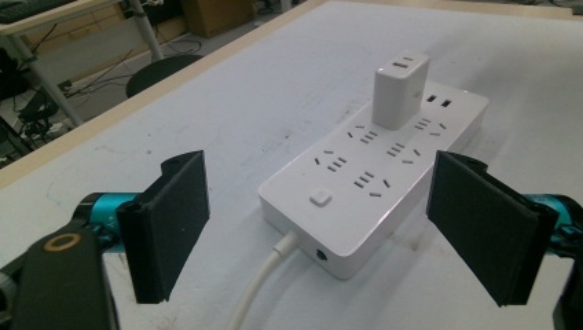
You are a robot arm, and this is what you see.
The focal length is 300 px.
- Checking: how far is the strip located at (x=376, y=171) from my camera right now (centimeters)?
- 22.2 centimeters
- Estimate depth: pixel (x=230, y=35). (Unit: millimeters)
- 2526 millimeters
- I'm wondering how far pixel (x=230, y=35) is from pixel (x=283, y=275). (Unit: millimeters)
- 2658 millimeters
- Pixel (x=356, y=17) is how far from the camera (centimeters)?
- 55.0 centimeters
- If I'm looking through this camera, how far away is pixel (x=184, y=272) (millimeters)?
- 211 millimeters
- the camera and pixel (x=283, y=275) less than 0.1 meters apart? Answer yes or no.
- No
